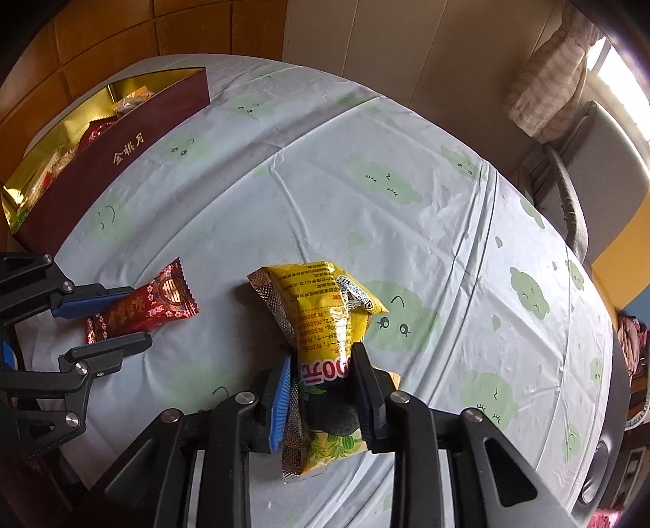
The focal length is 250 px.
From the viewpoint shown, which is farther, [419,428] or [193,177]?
[193,177]

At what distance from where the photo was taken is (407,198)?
197 millimetres

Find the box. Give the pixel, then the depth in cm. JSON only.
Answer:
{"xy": [133, 139], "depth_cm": 16.2}

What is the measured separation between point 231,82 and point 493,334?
44.1 centimetres

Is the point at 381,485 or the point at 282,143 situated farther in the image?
the point at 282,143

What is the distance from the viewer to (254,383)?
0.089 metres

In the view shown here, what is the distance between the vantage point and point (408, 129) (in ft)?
0.819

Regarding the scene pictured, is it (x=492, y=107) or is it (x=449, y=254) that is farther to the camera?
(x=492, y=107)

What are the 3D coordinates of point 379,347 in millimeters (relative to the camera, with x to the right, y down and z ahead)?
(36, 38, 143)

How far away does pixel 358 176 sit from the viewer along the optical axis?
0.197 meters

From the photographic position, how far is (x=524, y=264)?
196 mm

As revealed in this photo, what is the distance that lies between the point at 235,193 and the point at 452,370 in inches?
7.83

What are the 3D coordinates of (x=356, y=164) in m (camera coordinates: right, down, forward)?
(0.034, -0.106, 0.203)

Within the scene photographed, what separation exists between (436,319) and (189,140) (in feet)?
0.890

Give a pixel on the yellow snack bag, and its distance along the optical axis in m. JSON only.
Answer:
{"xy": [325, 325], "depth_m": 0.110}

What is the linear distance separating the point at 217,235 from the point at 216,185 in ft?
0.164

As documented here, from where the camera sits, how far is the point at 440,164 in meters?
0.230

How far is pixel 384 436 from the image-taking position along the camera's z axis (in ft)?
0.219

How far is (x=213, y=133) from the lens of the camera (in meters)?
0.202
